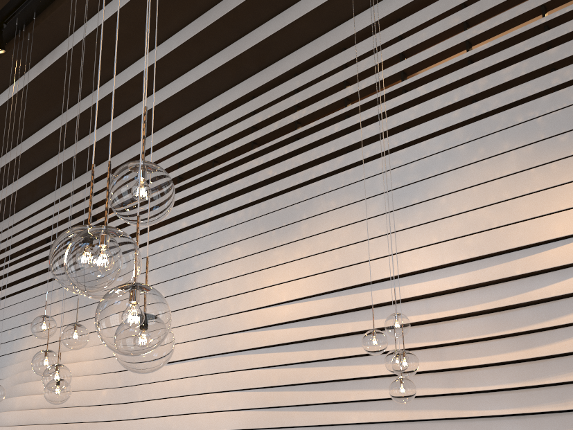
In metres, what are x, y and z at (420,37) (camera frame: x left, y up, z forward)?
(-1.13, 1.49, 5.31)

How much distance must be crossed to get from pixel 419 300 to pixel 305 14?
9.30ft

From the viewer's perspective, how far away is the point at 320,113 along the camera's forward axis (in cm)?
597

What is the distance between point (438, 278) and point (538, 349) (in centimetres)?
86

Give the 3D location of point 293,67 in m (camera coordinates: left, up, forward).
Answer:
(-0.07, 1.44, 6.19)

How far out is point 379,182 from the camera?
507 centimetres

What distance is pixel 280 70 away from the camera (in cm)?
631

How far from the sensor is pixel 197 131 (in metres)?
7.13

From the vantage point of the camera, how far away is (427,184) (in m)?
4.76

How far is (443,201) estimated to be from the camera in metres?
4.62

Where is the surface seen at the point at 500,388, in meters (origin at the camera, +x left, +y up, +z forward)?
(-1.56, -1.26, 4.32)

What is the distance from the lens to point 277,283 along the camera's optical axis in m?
5.52

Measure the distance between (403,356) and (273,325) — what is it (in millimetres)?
2063

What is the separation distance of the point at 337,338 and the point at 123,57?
395cm

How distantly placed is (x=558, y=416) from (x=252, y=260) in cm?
297

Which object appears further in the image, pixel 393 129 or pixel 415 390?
pixel 393 129

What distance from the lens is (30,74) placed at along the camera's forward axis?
7.29 meters

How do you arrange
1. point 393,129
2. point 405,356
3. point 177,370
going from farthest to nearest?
point 177,370 → point 393,129 → point 405,356

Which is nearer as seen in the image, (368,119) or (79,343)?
(79,343)

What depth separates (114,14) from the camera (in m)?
6.27

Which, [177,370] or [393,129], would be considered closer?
[393,129]

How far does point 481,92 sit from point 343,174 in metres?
1.31

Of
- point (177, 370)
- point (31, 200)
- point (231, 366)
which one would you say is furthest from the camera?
point (31, 200)
